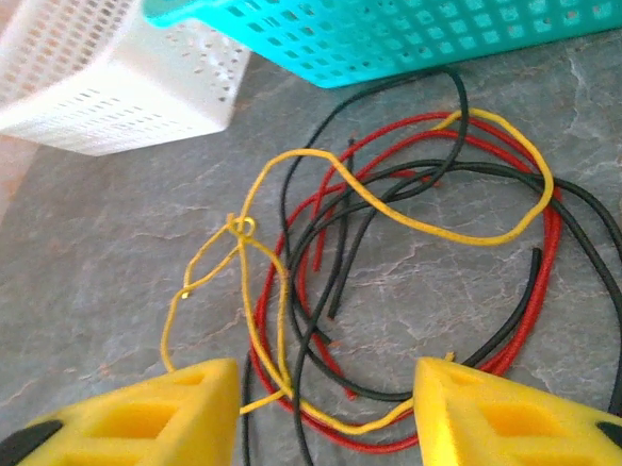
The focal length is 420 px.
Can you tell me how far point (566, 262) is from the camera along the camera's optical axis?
152mm

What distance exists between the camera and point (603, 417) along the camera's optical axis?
6.5 cm

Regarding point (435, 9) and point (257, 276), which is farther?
point (257, 276)

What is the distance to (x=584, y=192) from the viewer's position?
0.151 m

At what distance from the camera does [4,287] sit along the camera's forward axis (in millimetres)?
436

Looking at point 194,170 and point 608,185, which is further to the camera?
point 194,170

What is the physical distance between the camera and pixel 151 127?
0.300 m

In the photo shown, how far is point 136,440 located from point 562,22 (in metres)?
0.205

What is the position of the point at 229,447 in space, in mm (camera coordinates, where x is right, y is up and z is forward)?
(-17, -46, 90)

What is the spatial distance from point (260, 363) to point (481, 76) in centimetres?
18.3

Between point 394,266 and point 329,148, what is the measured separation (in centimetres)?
8.8

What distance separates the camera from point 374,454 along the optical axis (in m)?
0.166

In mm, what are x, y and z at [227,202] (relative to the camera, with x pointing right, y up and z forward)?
(-56, 20, 279)

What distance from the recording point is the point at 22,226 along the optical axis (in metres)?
0.473

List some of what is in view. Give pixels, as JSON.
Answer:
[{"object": "red cable", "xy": [545, 258]}, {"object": "thin yellow cable", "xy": [408, 221]}]

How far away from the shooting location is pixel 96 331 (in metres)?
0.312

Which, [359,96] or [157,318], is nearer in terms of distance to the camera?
[359,96]

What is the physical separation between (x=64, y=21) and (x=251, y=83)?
237 millimetres
